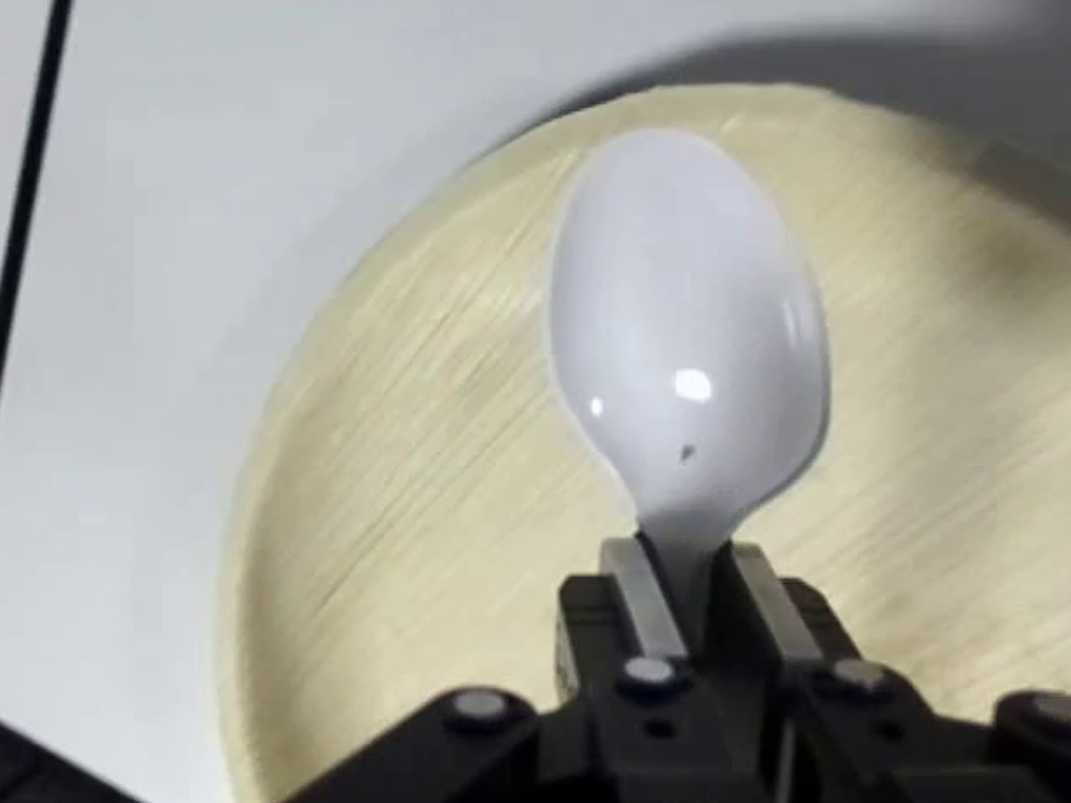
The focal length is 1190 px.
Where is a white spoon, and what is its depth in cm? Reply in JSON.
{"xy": [687, 343], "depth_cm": 16.6}
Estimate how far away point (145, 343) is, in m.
0.336
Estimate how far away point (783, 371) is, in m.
0.165
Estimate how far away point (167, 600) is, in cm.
34.5
